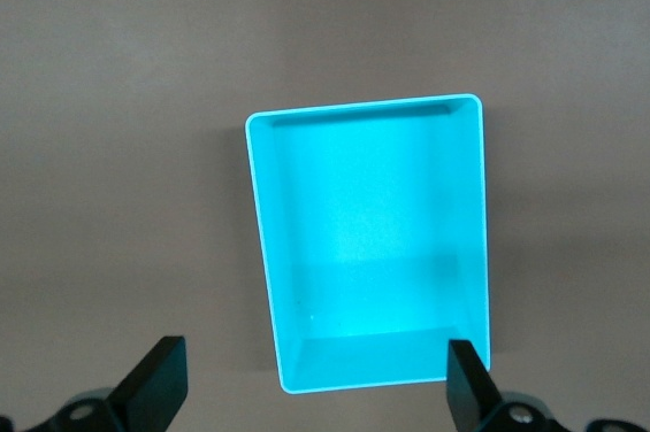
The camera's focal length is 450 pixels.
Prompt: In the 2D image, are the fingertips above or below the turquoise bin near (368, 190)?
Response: below

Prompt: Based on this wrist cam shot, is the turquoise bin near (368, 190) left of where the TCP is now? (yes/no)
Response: no

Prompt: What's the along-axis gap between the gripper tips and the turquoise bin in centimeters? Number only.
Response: 39.2

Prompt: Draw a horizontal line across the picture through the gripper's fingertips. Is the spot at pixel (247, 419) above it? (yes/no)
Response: no

